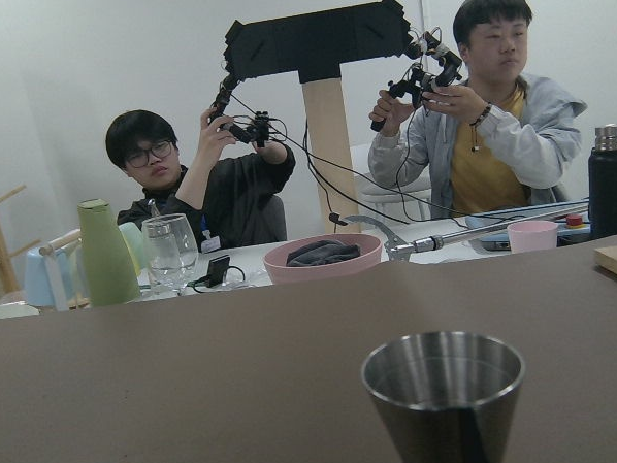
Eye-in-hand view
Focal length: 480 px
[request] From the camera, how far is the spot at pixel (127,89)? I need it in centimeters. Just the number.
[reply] 244.5
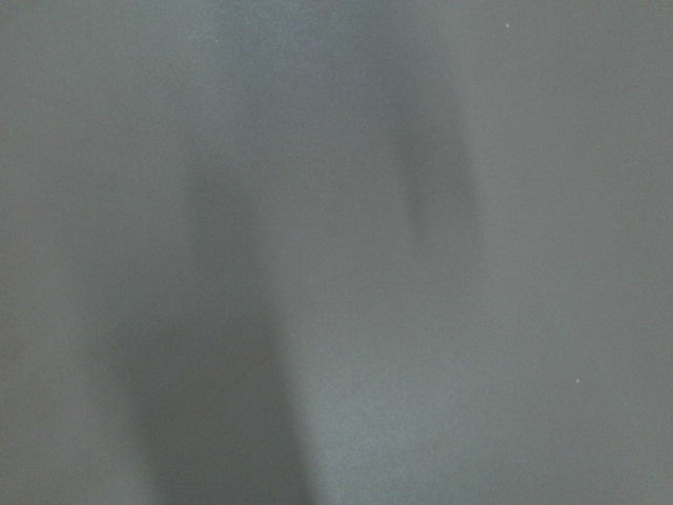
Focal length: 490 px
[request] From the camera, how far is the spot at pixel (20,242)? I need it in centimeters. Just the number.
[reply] 28.0
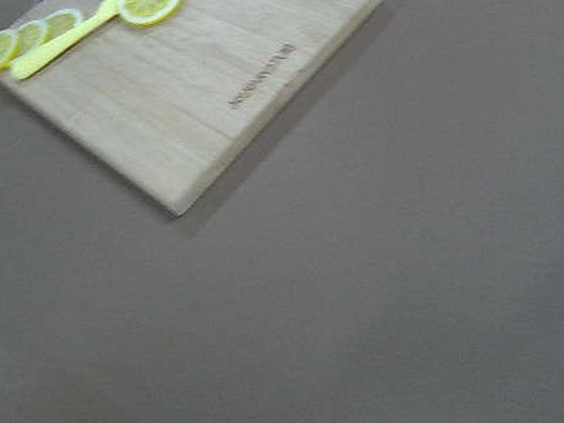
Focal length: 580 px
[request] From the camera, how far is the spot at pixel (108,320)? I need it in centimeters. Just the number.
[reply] 38.2
